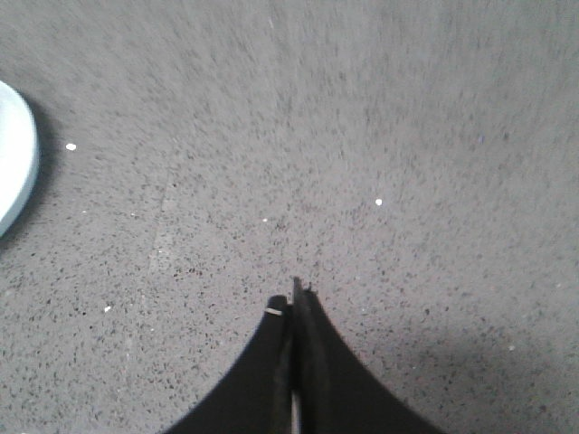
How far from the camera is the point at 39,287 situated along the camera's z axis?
0.288m

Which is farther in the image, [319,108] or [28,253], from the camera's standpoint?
[319,108]

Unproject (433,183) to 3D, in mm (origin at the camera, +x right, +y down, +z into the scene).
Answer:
(100, -15, 304)

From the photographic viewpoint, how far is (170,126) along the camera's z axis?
13.45 inches

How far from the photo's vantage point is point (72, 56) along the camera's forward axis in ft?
1.252

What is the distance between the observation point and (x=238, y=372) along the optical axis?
0.078m

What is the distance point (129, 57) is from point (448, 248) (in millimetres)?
294

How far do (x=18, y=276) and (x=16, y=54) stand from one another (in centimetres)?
20.8

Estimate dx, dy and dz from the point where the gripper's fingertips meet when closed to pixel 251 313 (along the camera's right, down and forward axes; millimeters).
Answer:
(-24, 33, 155)

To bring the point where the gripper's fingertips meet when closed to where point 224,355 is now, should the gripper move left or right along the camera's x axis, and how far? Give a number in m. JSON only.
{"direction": "left", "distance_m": 0.039}

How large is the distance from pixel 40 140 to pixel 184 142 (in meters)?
0.112

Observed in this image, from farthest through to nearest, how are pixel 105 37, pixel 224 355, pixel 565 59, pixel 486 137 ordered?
pixel 105 37, pixel 565 59, pixel 486 137, pixel 224 355

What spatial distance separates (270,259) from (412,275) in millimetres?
89

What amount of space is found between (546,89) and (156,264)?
1.009 feet

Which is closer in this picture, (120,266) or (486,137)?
(120,266)

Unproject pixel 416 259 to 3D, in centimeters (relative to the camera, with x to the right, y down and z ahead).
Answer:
(8.2, 3.4, 28.0)

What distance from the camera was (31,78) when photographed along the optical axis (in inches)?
14.73

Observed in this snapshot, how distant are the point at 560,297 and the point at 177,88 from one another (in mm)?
304

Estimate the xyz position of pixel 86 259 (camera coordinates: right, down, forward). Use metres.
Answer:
(-0.132, 0.035, 0.295)

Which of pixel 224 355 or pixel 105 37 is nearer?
pixel 224 355

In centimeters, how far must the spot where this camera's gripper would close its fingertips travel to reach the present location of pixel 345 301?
16.1

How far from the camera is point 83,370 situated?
26.3 centimetres

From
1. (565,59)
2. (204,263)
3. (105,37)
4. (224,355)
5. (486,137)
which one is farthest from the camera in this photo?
(105,37)

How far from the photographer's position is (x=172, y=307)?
277 millimetres

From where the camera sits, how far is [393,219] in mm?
294

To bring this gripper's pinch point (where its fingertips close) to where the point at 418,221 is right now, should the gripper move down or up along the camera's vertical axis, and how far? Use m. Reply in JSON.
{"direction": "up", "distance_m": 0.022}

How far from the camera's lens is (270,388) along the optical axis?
0.239 feet
